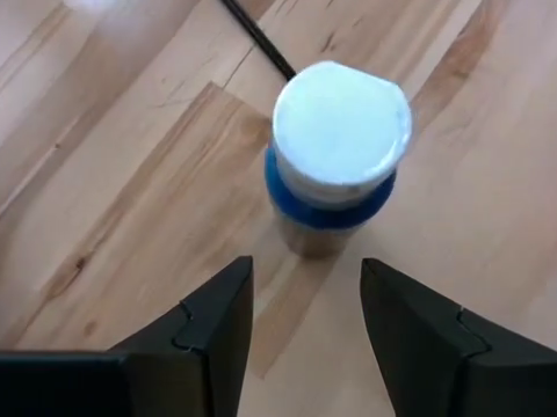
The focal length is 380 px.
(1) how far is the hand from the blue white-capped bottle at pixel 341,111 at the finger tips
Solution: 0.050m
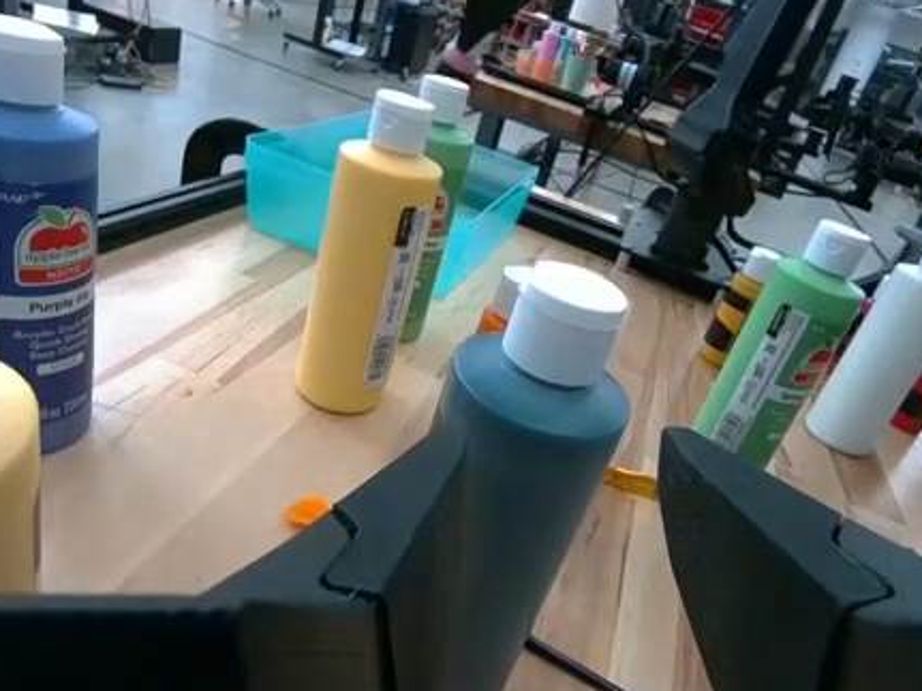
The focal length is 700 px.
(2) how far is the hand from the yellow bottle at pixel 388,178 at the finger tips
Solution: 0.248m
